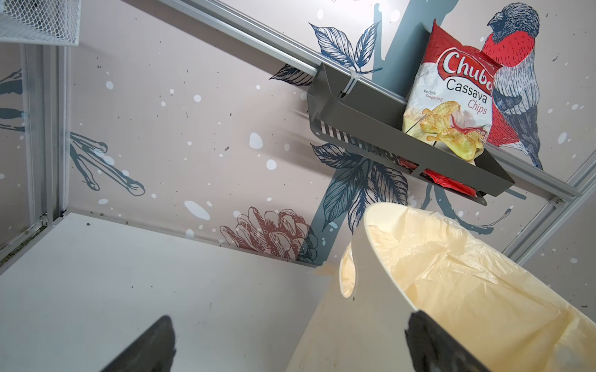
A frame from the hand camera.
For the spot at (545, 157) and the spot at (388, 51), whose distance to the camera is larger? Of the spot at (545, 157) and the spot at (388, 51), the one sitting further away is the spot at (545, 157).
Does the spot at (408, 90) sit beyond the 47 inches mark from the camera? Nope.
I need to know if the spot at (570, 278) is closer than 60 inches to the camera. Yep.
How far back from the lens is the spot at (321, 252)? In camera coordinates, the spot at (321, 252) has a depth of 26.2 inches.
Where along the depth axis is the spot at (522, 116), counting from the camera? The distance from the camera to the spot at (522, 116) is 23.4 inches.
